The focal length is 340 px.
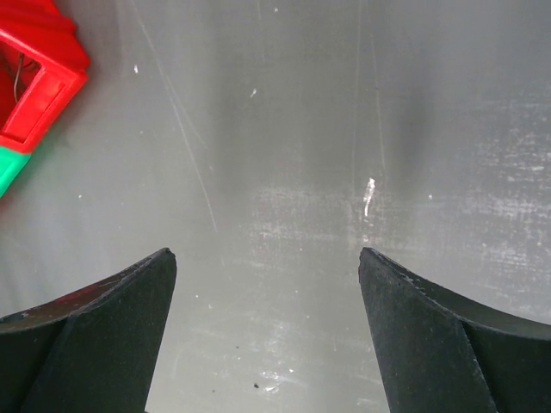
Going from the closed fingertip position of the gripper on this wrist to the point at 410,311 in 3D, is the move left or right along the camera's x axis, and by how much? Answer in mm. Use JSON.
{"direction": "right", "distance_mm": 42}

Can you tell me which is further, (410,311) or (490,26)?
(490,26)

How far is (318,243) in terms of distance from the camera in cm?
25.5

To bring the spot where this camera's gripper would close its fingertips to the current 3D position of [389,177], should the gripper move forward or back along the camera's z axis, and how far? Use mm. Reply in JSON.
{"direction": "forward", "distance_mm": 71}

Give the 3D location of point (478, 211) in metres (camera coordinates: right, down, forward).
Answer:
(0.123, 0.001, 0.203)

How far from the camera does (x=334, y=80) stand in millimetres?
216

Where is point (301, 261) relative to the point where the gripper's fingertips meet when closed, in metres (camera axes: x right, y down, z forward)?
(0.024, 0.021, 0.117)

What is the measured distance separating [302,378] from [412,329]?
239 millimetres

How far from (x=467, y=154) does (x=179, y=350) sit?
331 millimetres

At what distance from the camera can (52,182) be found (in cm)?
37.4

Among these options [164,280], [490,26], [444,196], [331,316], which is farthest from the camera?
[331,316]

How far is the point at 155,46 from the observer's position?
266mm

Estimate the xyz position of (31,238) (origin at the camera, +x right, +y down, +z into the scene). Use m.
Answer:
(-0.312, 0.038, 0.427)

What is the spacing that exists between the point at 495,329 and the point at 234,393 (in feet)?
1.110

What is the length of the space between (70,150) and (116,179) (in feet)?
0.221

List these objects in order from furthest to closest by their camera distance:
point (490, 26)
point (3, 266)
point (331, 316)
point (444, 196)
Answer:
point (3, 266)
point (331, 316)
point (444, 196)
point (490, 26)

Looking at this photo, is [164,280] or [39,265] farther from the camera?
[39,265]

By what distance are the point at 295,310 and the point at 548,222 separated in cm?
18.3

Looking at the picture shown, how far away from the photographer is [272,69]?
0.759 feet

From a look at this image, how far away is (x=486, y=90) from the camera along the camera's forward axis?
0.184 meters

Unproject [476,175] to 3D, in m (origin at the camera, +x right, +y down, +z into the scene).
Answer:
(0.119, -0.020, 0.198)

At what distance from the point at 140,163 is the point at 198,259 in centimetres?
10.3

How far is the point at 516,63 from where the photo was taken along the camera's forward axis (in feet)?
0.575

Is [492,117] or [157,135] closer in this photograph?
[492,117]

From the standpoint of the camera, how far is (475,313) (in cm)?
8.0

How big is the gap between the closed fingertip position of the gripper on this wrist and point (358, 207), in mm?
107

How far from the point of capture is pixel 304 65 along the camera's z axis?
0.222m
